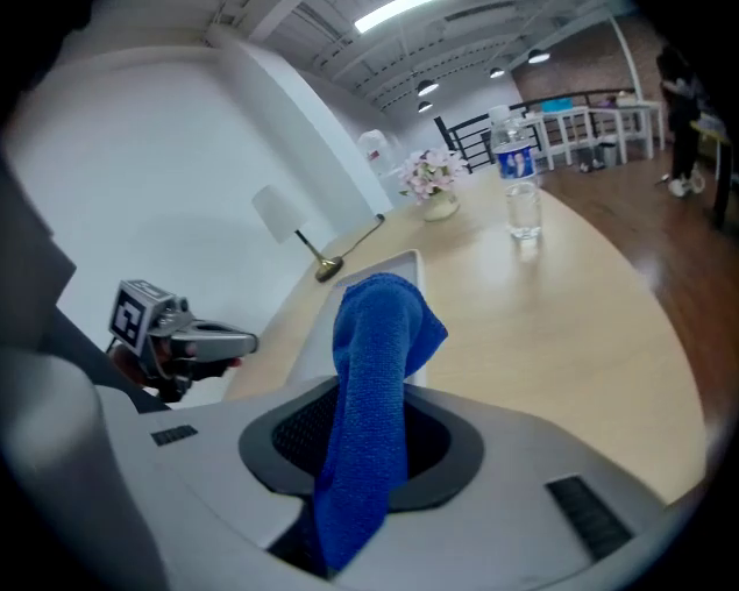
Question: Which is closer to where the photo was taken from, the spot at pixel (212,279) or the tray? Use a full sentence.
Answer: The spot at pixel (212,279) and the tray differ in depth, and the closer of them is the tray.

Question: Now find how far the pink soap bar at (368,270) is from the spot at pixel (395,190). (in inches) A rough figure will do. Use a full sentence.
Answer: I'd need a view that shows the pink soap bar, and this one doesn't.

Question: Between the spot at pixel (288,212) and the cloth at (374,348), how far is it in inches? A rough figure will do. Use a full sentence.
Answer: The cloth at (374,348) and the spot at pixel (288,212) are 22 inches apart.

